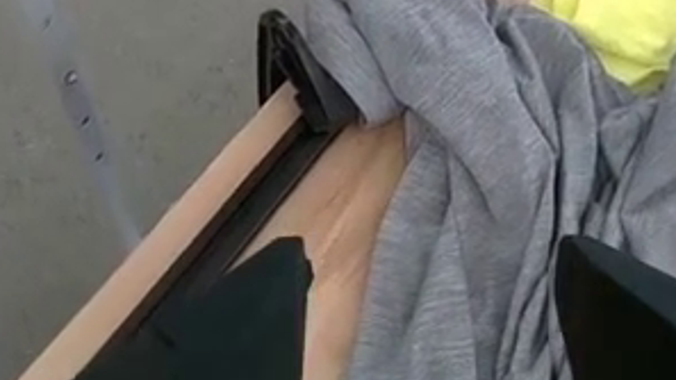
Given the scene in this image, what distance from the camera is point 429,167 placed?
0.388 metres

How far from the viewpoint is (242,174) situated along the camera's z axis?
0.391m

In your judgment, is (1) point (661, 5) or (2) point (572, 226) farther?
(1) point (661, 5)

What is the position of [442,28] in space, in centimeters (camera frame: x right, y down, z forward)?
(5.9, -9.0, 40.3)

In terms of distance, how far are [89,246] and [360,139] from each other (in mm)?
889

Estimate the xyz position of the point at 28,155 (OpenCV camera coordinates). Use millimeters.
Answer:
(-514, -58, 1250)

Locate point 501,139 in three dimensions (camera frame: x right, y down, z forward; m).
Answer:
(0.085, -0.026, 0.378)

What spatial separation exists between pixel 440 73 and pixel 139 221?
93.2cm

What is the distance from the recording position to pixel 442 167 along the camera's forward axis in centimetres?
38.8

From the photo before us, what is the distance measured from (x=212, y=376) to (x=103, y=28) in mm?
1418

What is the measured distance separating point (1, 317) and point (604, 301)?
3.909 feet

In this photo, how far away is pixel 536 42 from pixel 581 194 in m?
0.096

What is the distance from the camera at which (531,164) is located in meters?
0.374

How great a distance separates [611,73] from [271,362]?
0.408m

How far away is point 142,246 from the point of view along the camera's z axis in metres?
0.372

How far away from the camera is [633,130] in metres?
0.392

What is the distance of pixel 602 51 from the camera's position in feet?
1.470

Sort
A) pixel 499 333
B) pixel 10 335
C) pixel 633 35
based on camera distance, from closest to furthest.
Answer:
1. pixel 499 333
2. pixel 633 35
3. pixel 10 335

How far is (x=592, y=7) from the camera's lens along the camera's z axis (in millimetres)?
457

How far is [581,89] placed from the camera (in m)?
0.404

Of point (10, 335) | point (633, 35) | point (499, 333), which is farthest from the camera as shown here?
point (10, 335)

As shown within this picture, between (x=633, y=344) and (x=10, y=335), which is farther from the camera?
(x=10, y=335)

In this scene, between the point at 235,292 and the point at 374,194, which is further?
the point at 374,194
